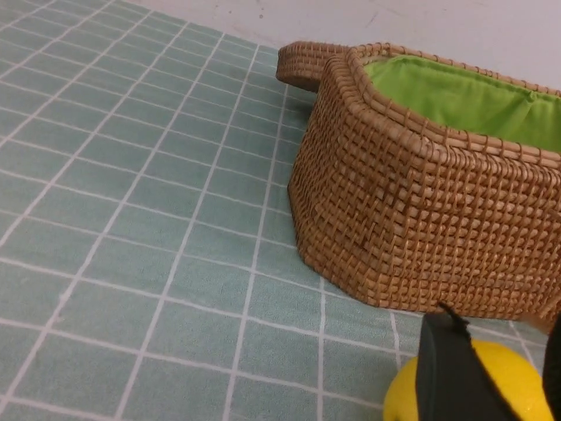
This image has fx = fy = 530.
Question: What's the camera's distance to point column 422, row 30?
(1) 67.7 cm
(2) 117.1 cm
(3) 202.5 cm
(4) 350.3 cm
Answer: (1) 67.7 cm

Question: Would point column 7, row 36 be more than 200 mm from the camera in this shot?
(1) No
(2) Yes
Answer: (2) Yes

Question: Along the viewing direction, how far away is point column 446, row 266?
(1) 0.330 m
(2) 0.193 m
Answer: (1) 0.330 m

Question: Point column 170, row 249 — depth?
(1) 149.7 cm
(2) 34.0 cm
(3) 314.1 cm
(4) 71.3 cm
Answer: (2) 34.0 cm

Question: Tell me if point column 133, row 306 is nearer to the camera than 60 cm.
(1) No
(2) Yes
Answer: (2) Yes

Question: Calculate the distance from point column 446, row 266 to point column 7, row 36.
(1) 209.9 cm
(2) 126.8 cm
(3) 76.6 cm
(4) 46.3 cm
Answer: (4) 46.3 cm

